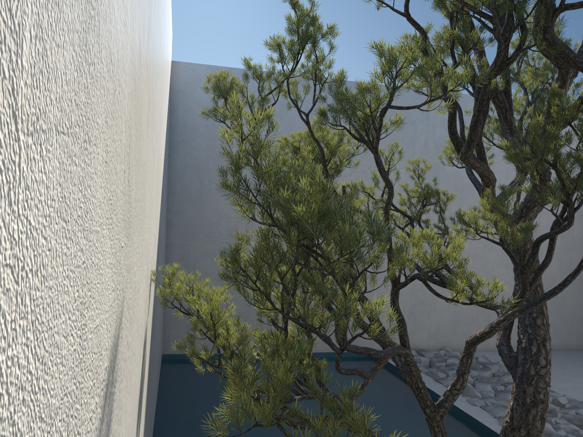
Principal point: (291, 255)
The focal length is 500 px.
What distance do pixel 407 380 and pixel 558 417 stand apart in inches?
80.2

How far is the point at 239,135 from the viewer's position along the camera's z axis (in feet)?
3.85

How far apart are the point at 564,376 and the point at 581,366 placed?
22.2 inches

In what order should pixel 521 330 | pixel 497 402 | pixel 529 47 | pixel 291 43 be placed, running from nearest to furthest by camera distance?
1. pixel 529 47
2. pixel 291 43
3. pixel 521 330
4. pixel 497 402

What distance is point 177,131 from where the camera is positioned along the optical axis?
15.5ft

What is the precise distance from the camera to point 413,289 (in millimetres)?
5335

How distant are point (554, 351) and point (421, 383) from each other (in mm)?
4326

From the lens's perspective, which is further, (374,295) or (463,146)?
(374,295)

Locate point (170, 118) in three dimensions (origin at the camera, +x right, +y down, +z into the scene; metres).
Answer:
(-1.13, -1.27, 4.68)

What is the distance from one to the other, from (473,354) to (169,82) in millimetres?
3296

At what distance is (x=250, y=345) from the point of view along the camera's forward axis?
1.12 m

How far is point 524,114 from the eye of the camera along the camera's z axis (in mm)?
2737

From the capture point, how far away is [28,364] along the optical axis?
37 centimetres

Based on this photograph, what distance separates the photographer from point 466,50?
1884 mm

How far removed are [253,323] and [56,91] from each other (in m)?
4.63

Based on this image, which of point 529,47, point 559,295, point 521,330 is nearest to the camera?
point 529,47

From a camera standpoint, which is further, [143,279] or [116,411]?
[143,279]

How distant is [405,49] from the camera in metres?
1.26

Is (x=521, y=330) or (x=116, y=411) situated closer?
(x=116, y=411)

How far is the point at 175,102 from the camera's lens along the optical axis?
15.4 feet

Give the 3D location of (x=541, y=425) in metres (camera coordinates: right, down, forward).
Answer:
(1.09, 0.74, 2.20)

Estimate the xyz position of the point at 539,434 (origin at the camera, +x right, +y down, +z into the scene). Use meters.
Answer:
(1.08, 0.78, 2.20)

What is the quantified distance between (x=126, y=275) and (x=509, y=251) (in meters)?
1.40
